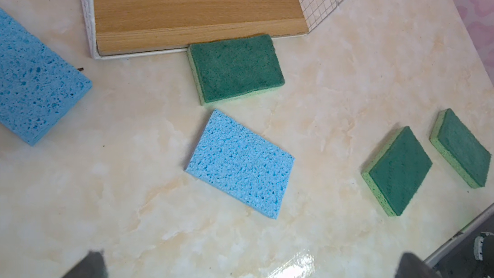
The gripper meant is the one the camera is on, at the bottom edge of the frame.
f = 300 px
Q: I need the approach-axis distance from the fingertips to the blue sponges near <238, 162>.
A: Still 8.6 inches.
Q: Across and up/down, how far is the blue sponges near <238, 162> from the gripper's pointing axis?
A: Move the gripper 0.5 inches to the left and 5.3 inches down.
